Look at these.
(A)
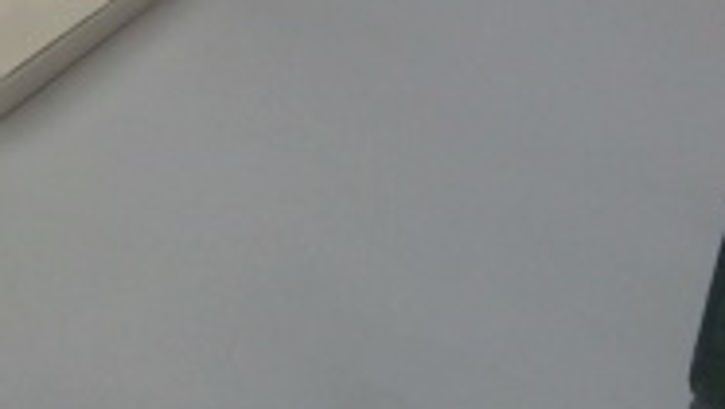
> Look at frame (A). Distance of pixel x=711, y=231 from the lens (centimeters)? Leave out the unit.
25.9
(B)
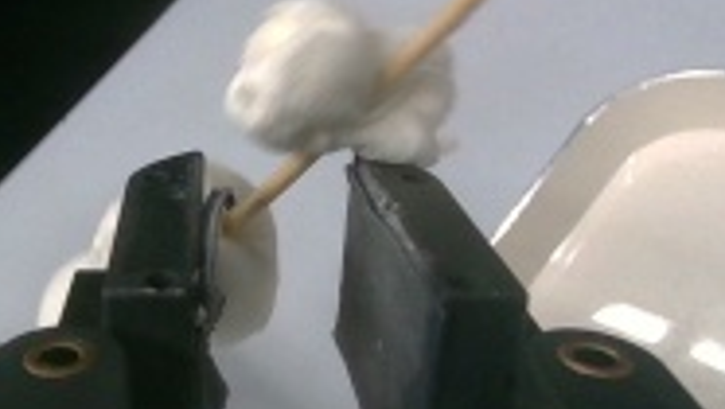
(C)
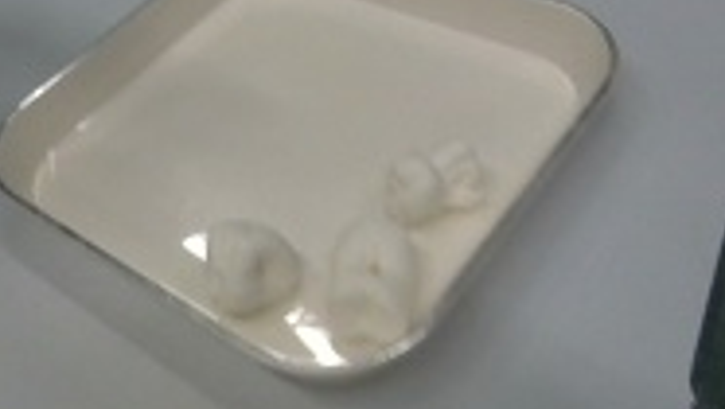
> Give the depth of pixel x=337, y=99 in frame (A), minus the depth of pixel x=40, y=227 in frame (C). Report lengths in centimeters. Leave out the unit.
4.0
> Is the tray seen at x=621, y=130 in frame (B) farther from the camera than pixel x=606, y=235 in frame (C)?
Yes
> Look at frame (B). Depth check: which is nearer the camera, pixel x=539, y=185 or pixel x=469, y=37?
pixel x=539, y=185
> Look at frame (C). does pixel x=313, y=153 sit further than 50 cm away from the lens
No
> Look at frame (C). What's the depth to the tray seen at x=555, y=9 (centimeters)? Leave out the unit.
27.2
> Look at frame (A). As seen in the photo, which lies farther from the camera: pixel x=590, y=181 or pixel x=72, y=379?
pixel x=590, y=181
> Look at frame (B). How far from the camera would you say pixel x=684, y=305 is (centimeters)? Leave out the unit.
24.0
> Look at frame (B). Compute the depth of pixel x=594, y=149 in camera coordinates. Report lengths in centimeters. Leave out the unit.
27.2
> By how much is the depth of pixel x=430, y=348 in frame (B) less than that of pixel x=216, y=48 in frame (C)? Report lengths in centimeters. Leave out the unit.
22.0
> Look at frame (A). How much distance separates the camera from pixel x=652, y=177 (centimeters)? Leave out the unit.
27.5
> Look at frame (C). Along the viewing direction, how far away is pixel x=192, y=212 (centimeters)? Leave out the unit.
24.7
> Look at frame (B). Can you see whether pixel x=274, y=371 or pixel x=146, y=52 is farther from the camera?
pixel x=146, y=52
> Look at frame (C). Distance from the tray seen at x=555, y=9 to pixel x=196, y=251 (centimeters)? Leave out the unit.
13.1
